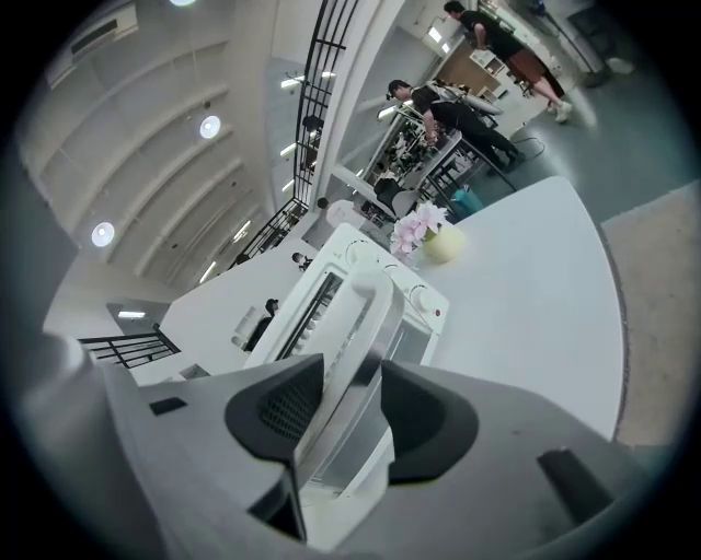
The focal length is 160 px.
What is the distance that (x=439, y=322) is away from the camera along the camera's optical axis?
0.906ft

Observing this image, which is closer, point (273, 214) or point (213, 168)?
point (213, 168)

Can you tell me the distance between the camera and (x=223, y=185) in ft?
16.48

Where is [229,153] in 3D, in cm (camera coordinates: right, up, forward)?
(-439.8, 440.3, 433.6)

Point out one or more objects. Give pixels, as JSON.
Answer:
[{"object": "handle", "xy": [367, 290]}]

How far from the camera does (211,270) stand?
7021mm

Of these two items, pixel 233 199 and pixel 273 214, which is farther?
pixel 273 214

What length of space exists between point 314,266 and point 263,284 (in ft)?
13.35

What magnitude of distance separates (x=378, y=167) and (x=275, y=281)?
400.6 cm

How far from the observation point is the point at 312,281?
222mm

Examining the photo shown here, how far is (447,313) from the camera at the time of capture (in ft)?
1.02

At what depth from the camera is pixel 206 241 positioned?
19.420ft

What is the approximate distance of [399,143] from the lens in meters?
2.76

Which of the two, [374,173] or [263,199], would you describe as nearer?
[374,173]

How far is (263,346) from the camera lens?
0.602 feet

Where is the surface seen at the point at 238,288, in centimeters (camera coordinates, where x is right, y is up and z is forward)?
(-269.3, -30.8, 348.7)

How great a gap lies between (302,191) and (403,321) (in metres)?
6.81

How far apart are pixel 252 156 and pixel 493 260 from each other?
742.6 centimetres
